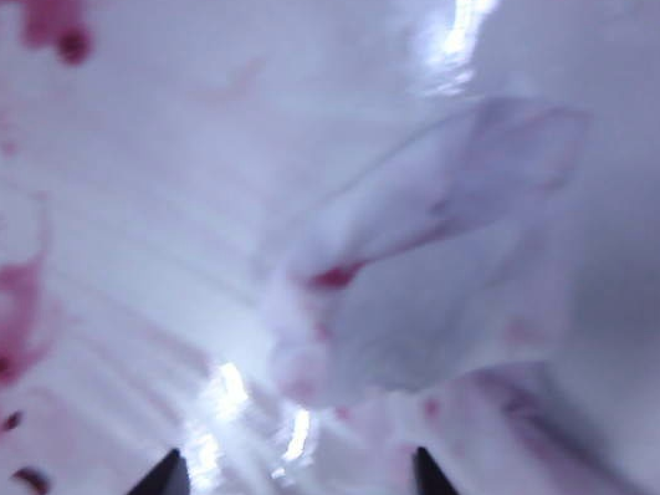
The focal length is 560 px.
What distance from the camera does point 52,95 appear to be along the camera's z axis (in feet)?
0.516

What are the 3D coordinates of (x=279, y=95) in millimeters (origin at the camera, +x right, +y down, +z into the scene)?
(-12, -37, 139)

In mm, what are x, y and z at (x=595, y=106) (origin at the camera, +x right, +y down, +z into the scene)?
(57, -30, 119)

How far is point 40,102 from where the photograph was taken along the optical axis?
0.521 ft

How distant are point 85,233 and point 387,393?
0.312 feet

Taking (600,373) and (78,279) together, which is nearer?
(600,373)

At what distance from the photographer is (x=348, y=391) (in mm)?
149

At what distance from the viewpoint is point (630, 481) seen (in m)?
0.132

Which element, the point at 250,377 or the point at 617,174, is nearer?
the point at 617,174

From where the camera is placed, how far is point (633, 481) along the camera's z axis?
0.434ft

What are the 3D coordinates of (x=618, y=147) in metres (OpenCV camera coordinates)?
(0.062, -0.021, 0.119)

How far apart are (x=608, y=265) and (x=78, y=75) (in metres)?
0.142

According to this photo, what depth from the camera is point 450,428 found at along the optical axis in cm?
14.3

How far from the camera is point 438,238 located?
0.440ft

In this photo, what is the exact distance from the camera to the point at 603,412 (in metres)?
0.131

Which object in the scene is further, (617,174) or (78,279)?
(78,279)

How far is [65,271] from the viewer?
167 millimetres

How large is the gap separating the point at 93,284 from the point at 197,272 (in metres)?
0.033

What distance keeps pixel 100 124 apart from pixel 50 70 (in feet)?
0.067

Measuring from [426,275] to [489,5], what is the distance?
2.45 inches

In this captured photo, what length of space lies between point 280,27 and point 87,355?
0.109m
